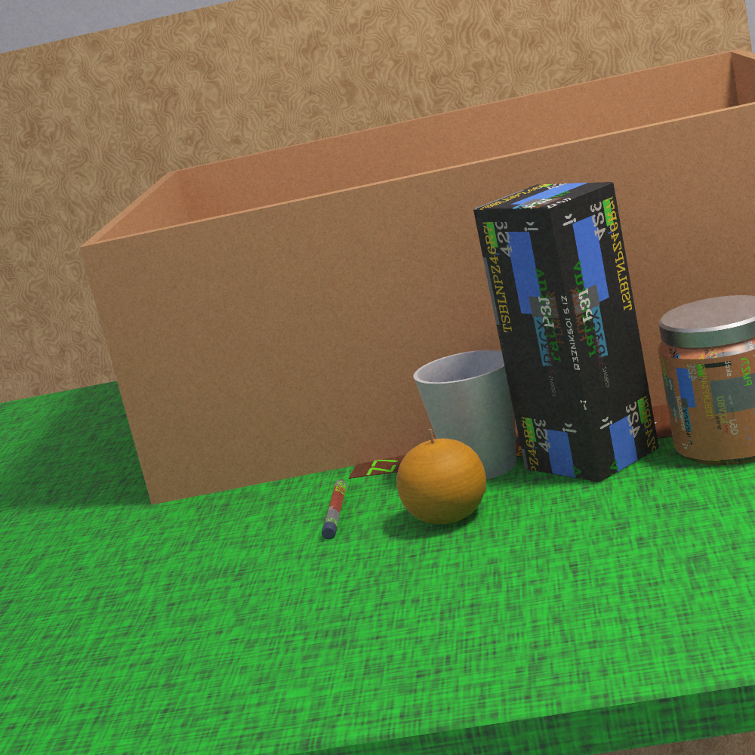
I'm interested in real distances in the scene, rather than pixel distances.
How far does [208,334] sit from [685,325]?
378 millimetres

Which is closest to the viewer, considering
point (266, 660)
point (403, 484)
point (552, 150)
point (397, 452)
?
point (266, 660)

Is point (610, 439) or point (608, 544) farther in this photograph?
point (610, 439)

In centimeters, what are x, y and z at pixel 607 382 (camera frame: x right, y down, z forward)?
(16.2, 0.3, 100.1)

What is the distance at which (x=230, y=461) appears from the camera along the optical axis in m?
1.158

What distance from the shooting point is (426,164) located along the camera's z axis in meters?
1.473

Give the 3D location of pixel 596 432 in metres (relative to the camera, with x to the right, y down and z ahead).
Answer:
(0.154, 0.039, 0.998)

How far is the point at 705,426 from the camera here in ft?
3.212

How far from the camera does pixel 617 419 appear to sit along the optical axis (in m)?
1.011

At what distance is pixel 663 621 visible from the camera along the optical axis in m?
0.793

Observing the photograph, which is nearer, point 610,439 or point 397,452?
point 610,439

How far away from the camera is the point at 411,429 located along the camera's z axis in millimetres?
1145

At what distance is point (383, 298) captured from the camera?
1115 millimetres

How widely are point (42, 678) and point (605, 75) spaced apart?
106.8 cm

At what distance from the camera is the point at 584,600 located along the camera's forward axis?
0.838 m

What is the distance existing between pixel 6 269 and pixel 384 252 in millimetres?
851

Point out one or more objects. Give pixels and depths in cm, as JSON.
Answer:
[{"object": "cup", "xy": [472, 405], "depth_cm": 103.5}, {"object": "pencil", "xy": [334, 510], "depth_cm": 104.2}]

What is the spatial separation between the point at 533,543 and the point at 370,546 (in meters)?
0.120
